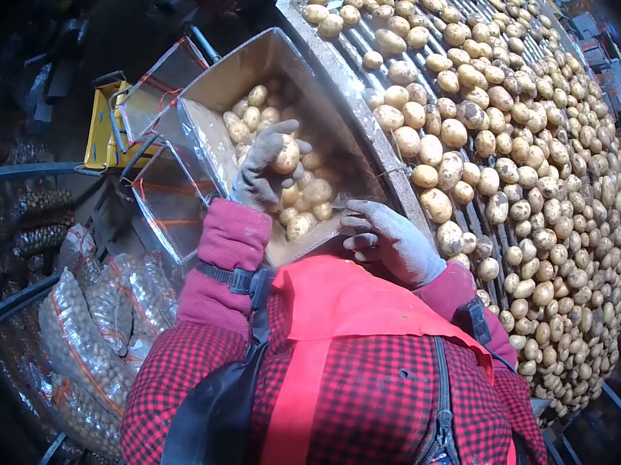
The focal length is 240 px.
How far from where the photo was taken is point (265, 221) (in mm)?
332

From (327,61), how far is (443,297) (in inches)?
15.40

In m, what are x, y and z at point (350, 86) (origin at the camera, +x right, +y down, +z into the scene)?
(0.061, -0.229, 0.319)

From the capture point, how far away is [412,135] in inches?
13.02

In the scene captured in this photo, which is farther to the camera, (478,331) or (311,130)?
(311,130)

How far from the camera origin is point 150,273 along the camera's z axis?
0.999m

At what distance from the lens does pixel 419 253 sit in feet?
0.963

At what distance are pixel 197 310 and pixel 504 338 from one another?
0.453m

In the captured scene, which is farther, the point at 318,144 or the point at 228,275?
the point at 318,144

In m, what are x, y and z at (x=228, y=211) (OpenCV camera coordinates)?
(-0.108, -0.027, 0.304)

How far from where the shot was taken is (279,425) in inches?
4.11

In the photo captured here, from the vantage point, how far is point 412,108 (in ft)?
1.061

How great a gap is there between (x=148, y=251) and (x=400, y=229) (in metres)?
1.261

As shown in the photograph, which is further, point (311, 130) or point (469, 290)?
point (311, 130)

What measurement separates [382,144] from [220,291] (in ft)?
1.005

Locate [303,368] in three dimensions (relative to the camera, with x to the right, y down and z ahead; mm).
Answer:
(-5, 93, 144)

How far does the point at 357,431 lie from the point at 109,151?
831mm

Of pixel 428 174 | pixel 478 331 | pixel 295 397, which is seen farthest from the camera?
pixel 428 174

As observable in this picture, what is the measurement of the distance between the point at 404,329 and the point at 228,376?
0.156 m

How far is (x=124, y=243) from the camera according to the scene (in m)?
1.176

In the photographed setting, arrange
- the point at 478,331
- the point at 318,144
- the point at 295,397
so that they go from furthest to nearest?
the point at 318,144
the point at 478,331
the point at 295,397

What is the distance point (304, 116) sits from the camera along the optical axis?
0.509m

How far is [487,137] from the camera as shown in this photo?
0.312 metres
